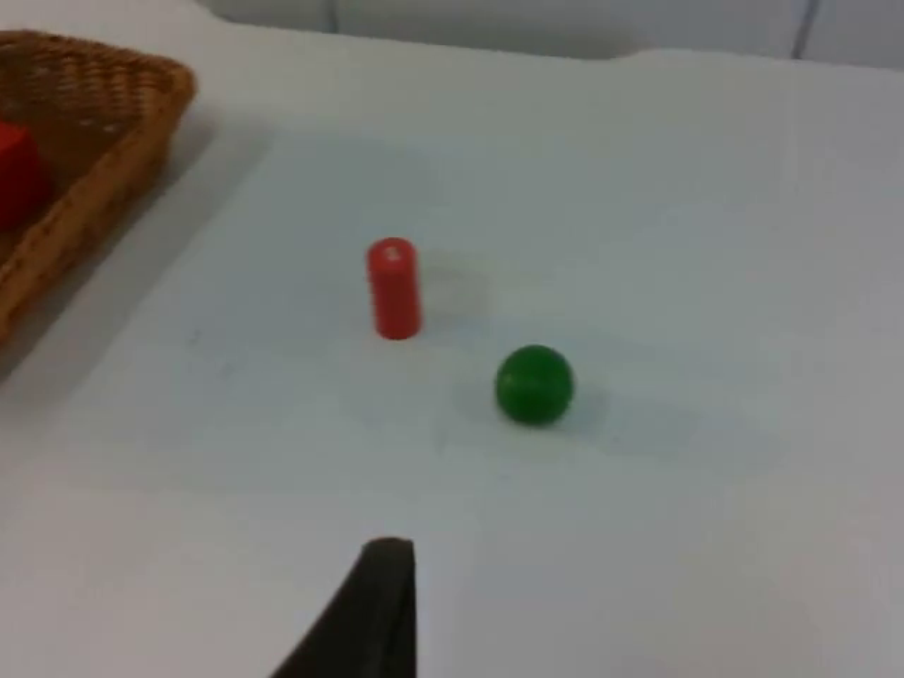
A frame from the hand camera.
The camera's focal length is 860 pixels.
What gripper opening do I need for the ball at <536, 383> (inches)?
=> The ball at <536, 383>: about 1.7 inches.
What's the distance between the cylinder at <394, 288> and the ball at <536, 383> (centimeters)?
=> roughly 9.9 centimeters
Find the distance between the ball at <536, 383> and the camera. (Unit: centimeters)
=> It's 45.7 centimeters away.
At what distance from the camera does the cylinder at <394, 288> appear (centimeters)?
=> Looks like 49.0 centimeters.
